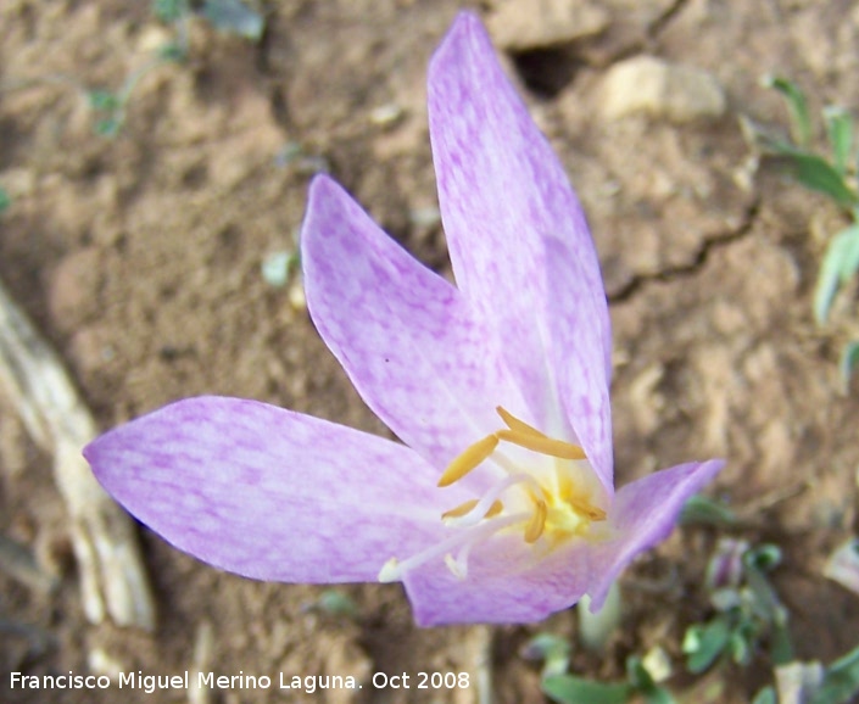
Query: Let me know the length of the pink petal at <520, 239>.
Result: Roughly 43 millimetres.
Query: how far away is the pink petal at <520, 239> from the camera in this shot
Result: It's about 125 millimetres away.
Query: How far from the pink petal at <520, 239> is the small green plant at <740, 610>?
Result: It's about 60 millimetres.
